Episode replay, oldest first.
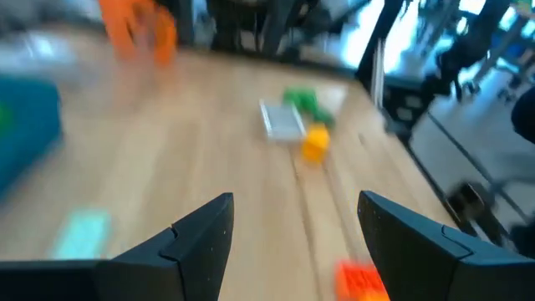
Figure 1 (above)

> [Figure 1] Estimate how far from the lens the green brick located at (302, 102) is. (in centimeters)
51.7
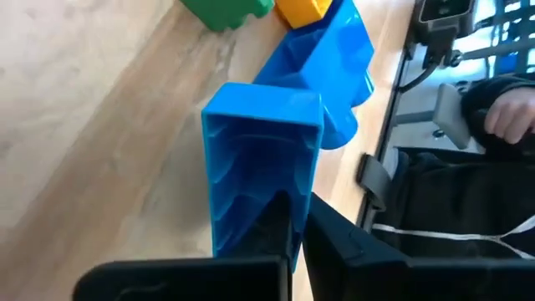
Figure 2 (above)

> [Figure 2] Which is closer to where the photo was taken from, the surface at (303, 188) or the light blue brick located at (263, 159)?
surface at (303, 188)
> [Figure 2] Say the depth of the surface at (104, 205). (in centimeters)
9.1
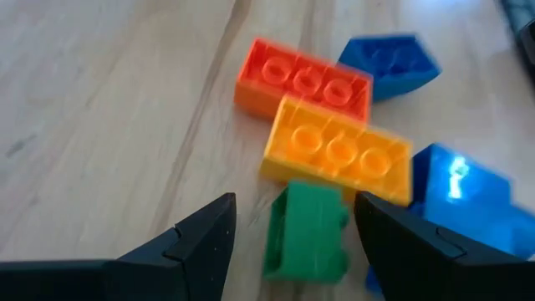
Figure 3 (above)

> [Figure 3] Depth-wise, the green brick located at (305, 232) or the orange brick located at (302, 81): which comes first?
green brick
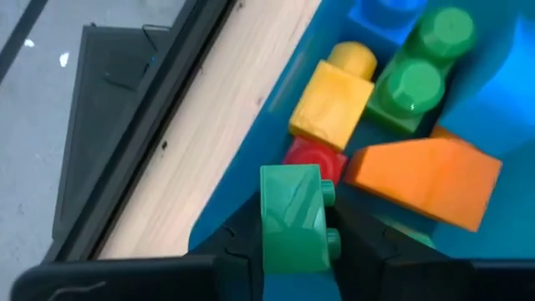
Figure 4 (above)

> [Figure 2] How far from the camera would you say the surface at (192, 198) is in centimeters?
11.3
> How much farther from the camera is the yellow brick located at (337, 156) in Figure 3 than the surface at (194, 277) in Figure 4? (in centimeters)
8.0
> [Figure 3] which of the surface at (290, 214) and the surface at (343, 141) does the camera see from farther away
surface at (343, 141)
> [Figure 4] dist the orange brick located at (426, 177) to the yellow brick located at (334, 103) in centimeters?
5.7
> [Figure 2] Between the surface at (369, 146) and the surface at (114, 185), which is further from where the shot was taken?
surface at (369, 146)
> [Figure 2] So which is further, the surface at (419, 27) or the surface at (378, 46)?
surface at (419, 27)
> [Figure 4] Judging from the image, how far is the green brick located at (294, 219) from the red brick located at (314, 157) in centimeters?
5.4
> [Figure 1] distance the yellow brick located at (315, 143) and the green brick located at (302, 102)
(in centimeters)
13.8
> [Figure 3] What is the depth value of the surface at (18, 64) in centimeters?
12.4
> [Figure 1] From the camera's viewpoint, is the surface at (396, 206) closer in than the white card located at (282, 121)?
Yes.
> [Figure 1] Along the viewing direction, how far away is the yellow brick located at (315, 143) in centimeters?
40.7
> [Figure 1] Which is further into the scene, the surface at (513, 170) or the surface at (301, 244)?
surface at (513, 170)
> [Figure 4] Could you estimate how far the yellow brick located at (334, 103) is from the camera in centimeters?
13.4
